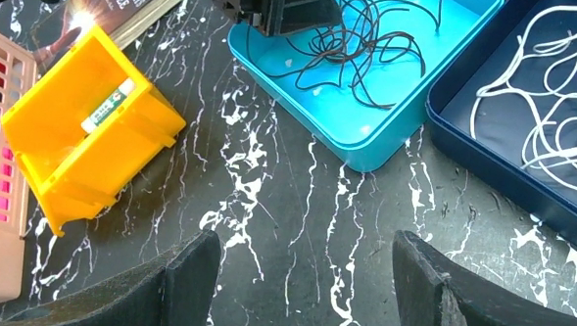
Question: Compute the depth of the navy tray seen at x=507, y=186 in camera coordinates. In centimetres, please. Number only.
Answer: 30.2

Question: Estimate the distance from the camera to the point at x=455, y=50. In centimetres, please. Number only.
Answer: 32.0

Question: Along the viewing direction, how far away is the point at x=299, y=255 (centimetres)? Number only.
Answer: 36.8

Question: Which is farther out, the point at x=12, y=229 or the point at x=327, y=317?
Answer: point at x=12, y=229

Question: From this vantage point, how far off is the point at x=437, y=207 (centimetres)? Number only.
Answer: 33.8

Question: depth of the point at x=362, y=38
In centimetres, please. Number only.
Answer: 41.7

